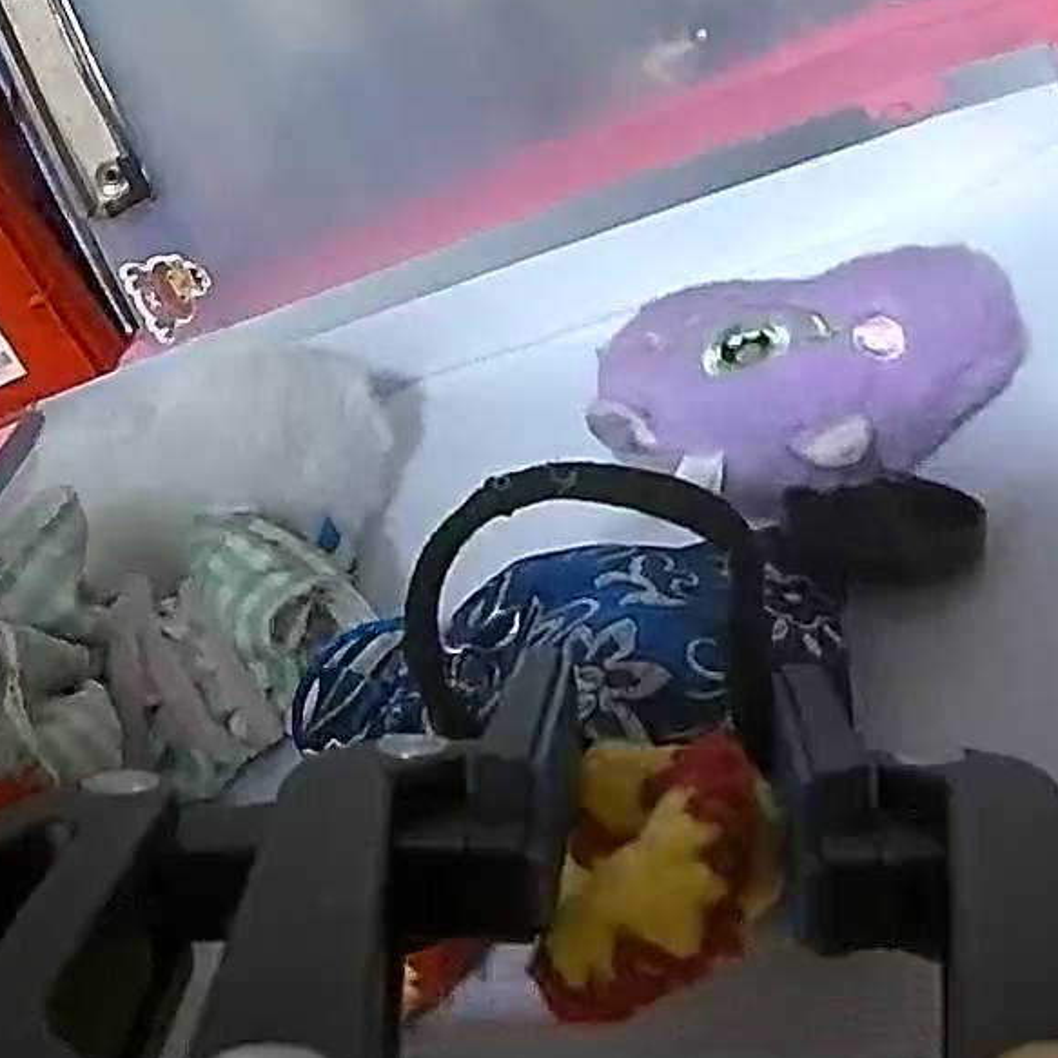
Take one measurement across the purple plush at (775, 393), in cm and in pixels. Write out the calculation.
Real size ≈ 7.9 cm
Endpoints: (591, 427), (1025, 349)
Apparent size = sqrt((1025 - 591)^2 + (427 - 349)^2) = 441 px
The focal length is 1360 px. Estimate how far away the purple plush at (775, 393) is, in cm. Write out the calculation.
Distance = focal length * real size / apparent size = 1360 * 7.9 / 441 = 24.4 cm
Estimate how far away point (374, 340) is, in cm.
34.1
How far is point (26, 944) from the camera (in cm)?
6.5
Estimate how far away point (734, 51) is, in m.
0.417
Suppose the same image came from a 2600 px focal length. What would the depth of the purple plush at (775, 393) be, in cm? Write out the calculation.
Distance = focal length * real size / apparent size = 2600 * 7.9 / 441 = 46.6 cm
